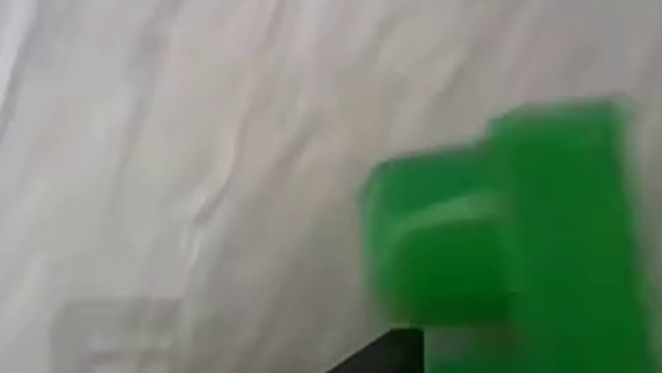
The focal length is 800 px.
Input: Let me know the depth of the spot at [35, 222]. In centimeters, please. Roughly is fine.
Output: 14
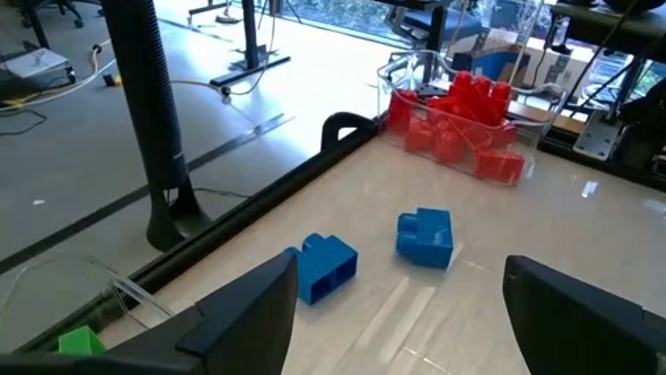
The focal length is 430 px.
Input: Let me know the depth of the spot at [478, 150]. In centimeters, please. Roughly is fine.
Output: 59
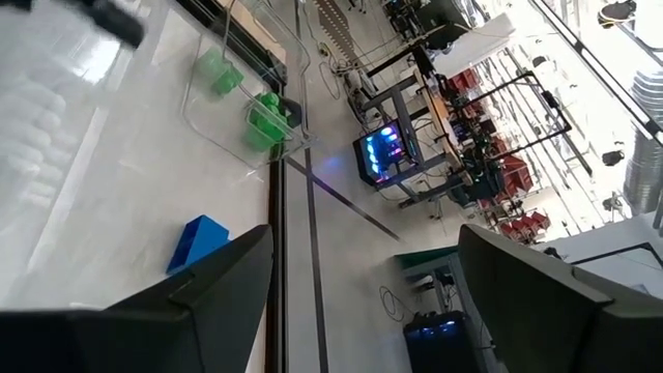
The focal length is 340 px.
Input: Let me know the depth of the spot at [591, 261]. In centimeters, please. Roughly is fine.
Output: 364
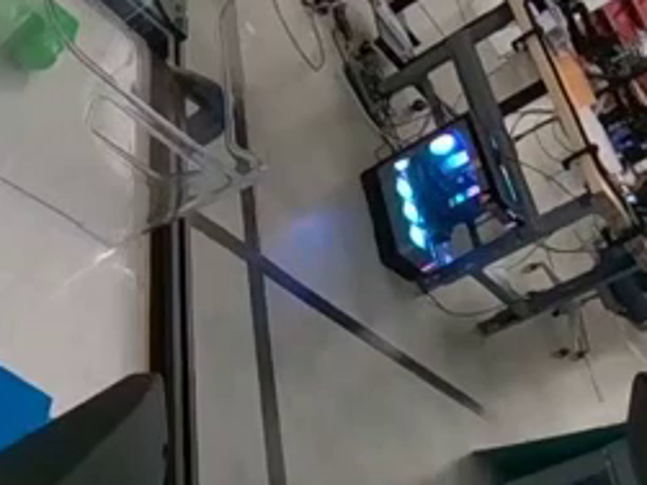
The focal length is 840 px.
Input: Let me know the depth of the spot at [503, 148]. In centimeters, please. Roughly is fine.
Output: 329
